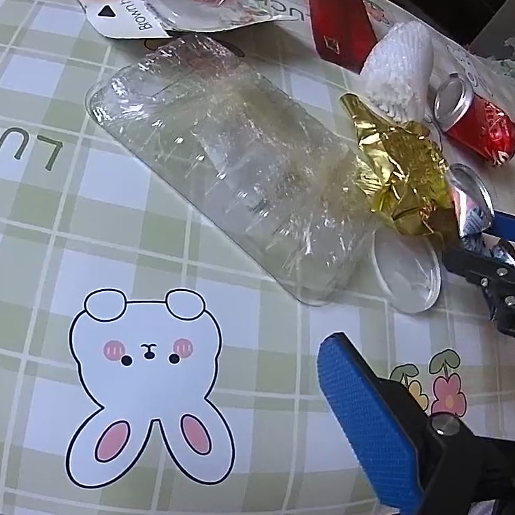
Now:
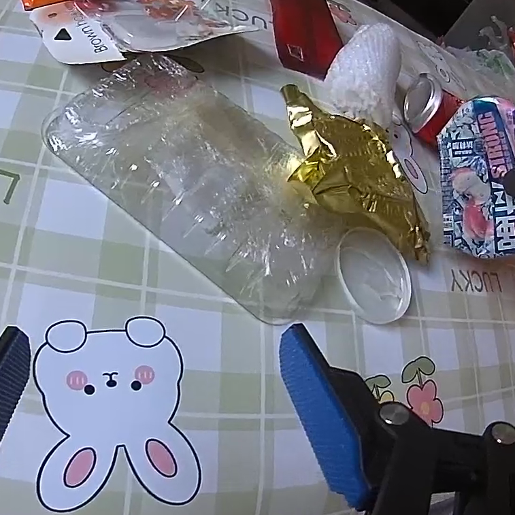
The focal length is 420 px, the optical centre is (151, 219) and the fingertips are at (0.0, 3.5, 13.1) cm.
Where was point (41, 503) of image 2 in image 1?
[70, 477]
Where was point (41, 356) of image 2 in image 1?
[78, 324]
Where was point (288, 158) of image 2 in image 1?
[328, 143]
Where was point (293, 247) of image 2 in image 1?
[333, 228]
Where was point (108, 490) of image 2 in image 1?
[140, 466]
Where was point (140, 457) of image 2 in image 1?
[175, 433]
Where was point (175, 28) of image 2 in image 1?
[218, 12]
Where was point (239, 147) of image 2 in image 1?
[282, 129]
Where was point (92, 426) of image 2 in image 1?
[127, 399]
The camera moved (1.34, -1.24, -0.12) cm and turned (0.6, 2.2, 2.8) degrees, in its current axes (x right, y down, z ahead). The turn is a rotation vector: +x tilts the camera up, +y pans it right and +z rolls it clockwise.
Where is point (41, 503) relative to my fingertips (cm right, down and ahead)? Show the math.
In image 1: (70, 477)
Lens distortion: too large to triangulate
Estimated depth ≈ 14.8 cm
Right of the camera ≈ -4.8 cm
Down from the camera ≈ 12.4 cm
From the fingertips = (right, down, depth) - fingertips = (-4.8, 12.4, 14.8) - (0.0, 3.5, 13.1) = (-4.8, 8.9, 1.7) cm
Would closing now pinch that exact spot? no
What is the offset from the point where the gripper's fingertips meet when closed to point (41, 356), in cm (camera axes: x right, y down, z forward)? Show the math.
In image 1: (78, 324)
Lens distortion: too large to triangulate
Estimated depth ≈ 18.0 cm
Right of the camera ≈ -5.1 cm
Down from the camera ≈ 6.3 cm
From the fingertips = (right, down, depth) - fingertips = (-5.1, 6.3, 18.0) - (0.0, 3.5, 13.1) = (-5.1, 2.8, 4.9) cm
Would closing now pinch that exact spot? no
